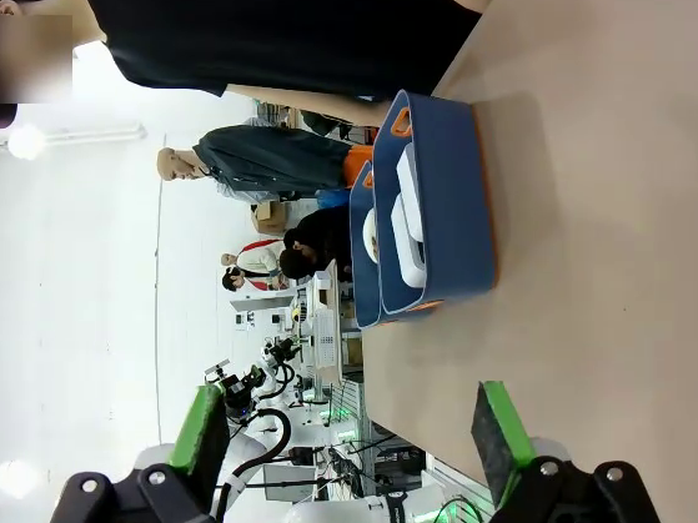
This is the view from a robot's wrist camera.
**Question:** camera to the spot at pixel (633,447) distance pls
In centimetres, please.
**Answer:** 28.3 cm

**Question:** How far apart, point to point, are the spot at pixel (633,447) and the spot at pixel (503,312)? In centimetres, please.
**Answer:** 23.8 cm

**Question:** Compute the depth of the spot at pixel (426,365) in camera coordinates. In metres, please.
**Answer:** 0.752 m

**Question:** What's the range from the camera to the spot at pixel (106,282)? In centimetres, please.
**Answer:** 399.8 cm

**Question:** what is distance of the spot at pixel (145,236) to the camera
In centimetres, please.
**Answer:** 422.2 cm

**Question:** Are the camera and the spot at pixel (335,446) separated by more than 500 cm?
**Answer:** No

